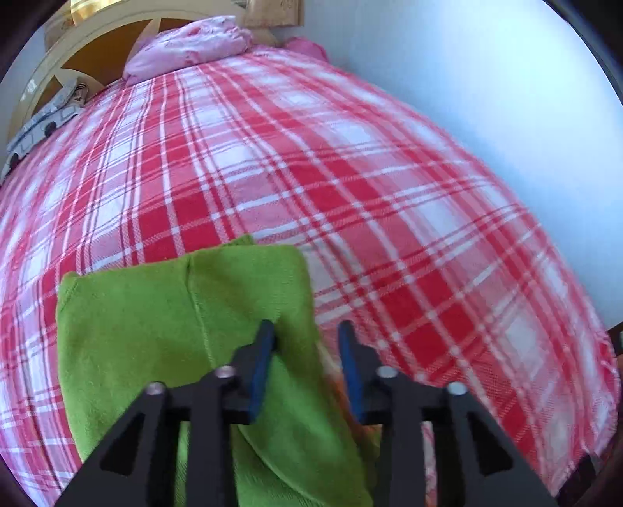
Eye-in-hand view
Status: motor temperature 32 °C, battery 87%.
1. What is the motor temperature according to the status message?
The motor temperature is 32 °C.
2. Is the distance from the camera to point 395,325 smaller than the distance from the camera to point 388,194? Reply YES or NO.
YES.
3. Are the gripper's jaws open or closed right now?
The gripper is open, with a gap between its two jaws.
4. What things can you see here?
I can see a bed with a red-and-white plaid cover, a green cloth, a pink pillow or bundled fabric, a curved headboard, a pale wall and two dark gripper jaws.
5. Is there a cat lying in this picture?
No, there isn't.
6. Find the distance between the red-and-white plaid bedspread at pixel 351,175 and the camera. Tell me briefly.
Approximately 249 mm.
